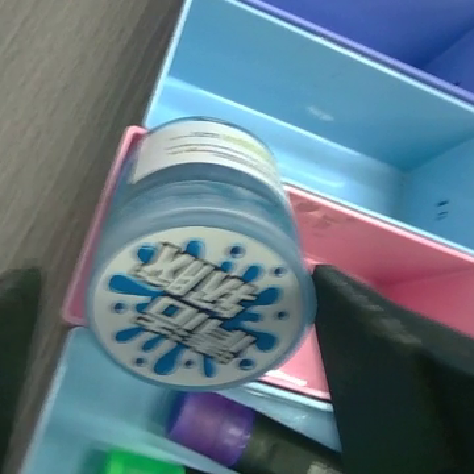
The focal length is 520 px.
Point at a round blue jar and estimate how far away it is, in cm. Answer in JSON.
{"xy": [203, 296], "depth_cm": 14.1}
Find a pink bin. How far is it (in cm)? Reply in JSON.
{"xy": [436, 281], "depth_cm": 24.5}
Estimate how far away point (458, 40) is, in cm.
30.0
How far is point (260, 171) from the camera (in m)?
0.160
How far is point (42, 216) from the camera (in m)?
0.247
